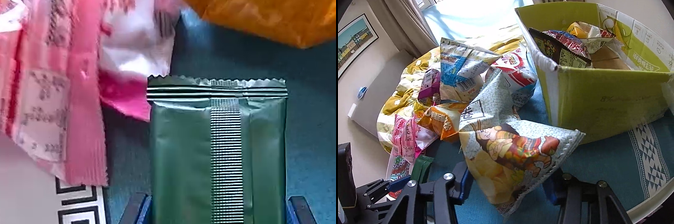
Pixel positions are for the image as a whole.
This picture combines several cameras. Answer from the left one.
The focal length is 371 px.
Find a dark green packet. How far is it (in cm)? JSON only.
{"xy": [218, 201], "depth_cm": 10.9}
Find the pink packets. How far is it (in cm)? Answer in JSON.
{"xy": [22, 56], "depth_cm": 13.7}
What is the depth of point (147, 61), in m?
0.172
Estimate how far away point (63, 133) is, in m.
0.160
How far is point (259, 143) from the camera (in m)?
0.114
